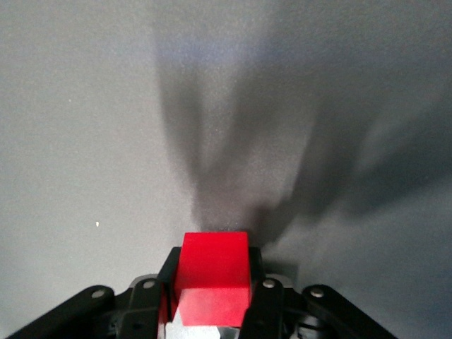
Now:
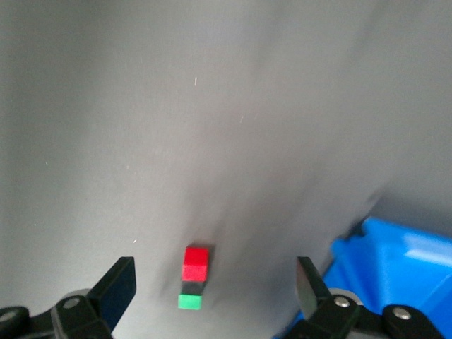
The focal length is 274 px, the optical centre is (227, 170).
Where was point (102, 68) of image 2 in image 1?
out of view
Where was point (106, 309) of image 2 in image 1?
on the gripper
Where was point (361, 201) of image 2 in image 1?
out of view
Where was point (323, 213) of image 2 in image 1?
out of view
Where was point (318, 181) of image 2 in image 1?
out of view
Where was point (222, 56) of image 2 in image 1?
out of view
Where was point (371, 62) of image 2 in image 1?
out of view
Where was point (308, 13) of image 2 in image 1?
out of view
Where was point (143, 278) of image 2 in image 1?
hidden
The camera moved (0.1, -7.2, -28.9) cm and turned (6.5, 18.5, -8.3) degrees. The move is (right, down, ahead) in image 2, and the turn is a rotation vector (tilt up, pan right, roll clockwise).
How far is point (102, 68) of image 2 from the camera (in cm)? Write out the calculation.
Same point in image 1: out of view, so can't triangulate
Depth by eye ≈ 31.0 cm
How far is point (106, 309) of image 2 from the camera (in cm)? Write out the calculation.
Same point in image 1: it moves with the camera, so can't triangulate
Depth by eye ≈ 11.9 cm
